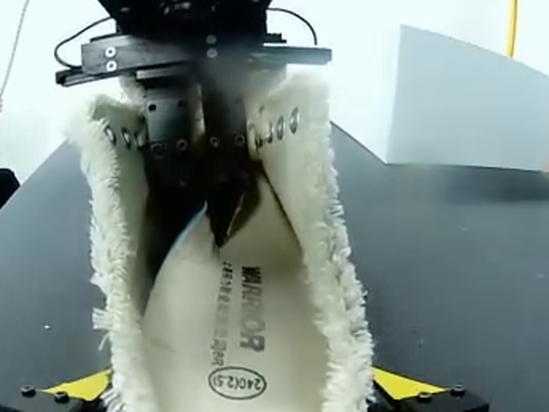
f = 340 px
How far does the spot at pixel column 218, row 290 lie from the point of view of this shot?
About 129 millimeters from the camera.
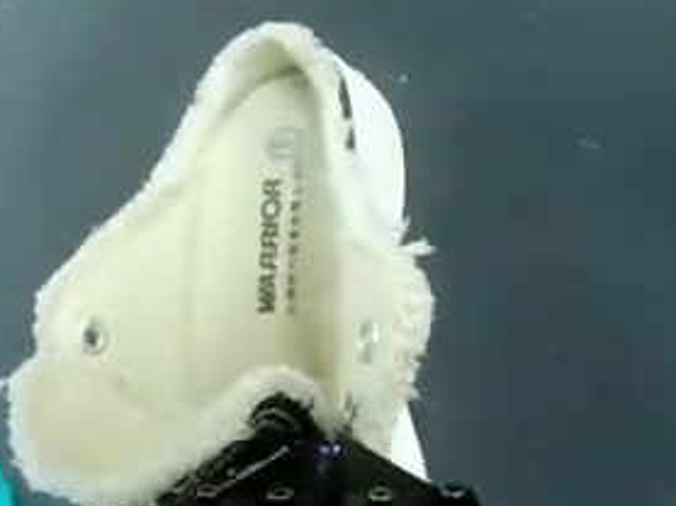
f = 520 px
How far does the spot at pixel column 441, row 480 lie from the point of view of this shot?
About 182 millimeters from the camera.
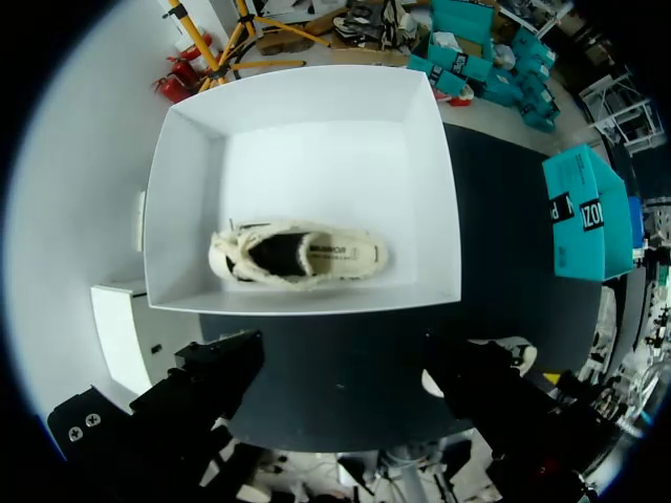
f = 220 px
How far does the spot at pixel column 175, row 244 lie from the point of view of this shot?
About 269 millimeters from the camera.
